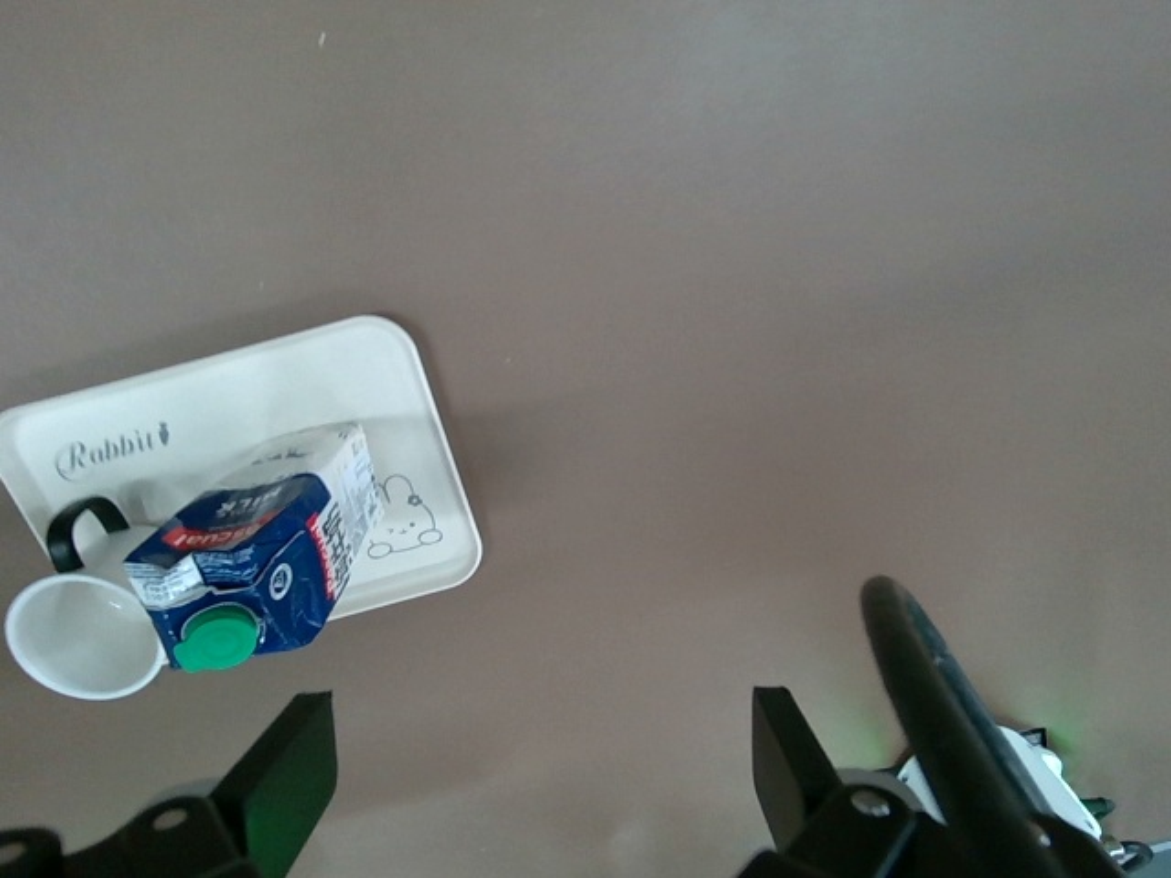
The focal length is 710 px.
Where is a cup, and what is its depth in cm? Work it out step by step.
Location: (79, 631)
Opposite edges: (71, 505), (91, 700)
Apparent size = sqrt((91 - 71)^2 + (700 - 505)^2) = 196 px
Actual size ≈ 13.4 cm
Distance = focal length * actual size / apparent size = 710 * 13.4 / 196 = 48.5 cm
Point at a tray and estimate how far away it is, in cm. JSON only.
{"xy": [143, 439], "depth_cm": 50.0}
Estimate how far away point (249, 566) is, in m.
0.332
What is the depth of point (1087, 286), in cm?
53.5
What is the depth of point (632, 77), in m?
0.456
